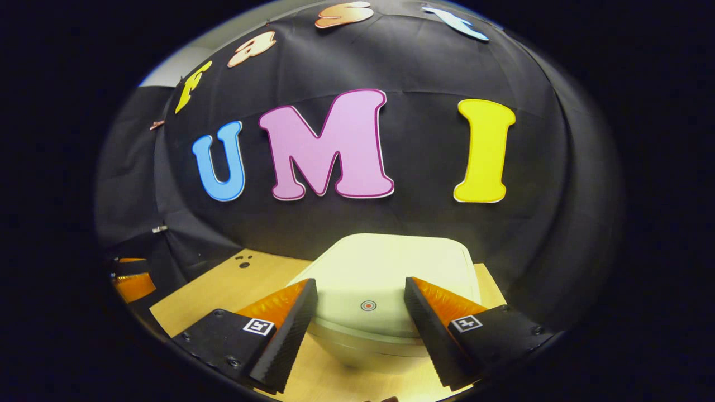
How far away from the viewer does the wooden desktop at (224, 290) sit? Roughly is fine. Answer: ~47 cm
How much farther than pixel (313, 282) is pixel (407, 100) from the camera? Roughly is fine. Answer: ~19 cm
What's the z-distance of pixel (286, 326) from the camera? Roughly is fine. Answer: ~7 cm
